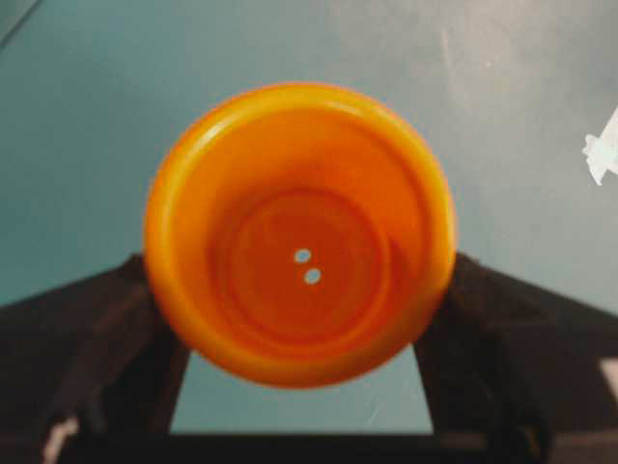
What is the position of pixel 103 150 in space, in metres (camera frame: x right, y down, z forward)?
(-0.098, -0.039, 0.309)

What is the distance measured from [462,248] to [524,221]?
36mm

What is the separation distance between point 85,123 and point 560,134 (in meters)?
0.246

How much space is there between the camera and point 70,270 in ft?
0.975

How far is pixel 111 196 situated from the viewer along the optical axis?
12.00 inches

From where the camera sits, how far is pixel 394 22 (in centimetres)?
33.0

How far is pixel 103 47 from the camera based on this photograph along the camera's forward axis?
0.320 metres

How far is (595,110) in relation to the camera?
32.6 cm

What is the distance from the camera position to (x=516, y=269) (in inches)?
12.12

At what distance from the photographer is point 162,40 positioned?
0.322m

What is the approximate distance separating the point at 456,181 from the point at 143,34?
0.591 ft

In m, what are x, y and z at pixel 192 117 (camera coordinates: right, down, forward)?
(-0.054, -0.057, 0.315)

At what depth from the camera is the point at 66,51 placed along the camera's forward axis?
31.9cm

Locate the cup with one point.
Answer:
(300, 232)

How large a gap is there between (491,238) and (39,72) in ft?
0.809

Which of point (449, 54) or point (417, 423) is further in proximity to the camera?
point (449, 54)
